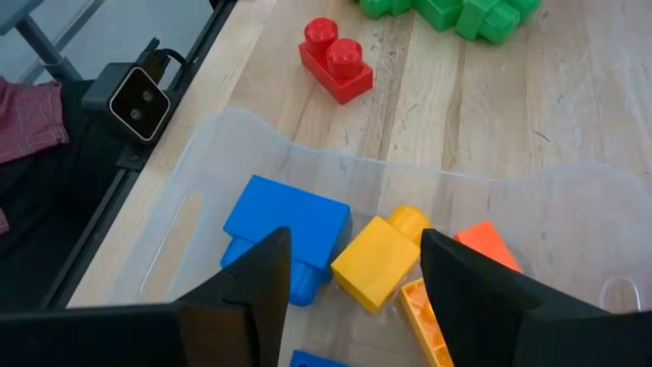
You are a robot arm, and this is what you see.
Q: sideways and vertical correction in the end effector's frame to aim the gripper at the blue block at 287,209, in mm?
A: left: 33mm / down: 22mm
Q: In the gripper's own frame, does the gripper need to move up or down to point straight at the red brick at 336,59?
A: up
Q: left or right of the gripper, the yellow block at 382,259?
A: right
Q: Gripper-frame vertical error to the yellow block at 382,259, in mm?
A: down: 38mm
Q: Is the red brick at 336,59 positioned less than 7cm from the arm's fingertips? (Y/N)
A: N
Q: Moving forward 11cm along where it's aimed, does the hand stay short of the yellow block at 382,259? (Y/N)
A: N
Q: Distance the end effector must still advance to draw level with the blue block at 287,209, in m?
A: 0.073m
